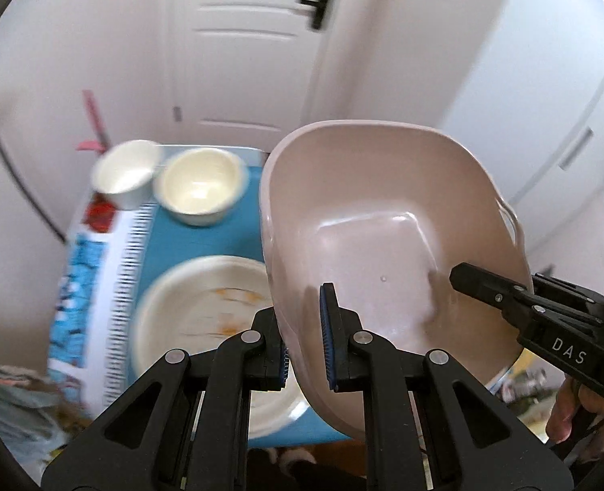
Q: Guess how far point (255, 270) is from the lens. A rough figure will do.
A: 280 mm
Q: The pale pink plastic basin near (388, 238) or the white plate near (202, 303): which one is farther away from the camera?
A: The white plate
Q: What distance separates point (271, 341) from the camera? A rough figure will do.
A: 79 mm
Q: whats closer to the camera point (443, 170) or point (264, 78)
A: Point (443, 170)
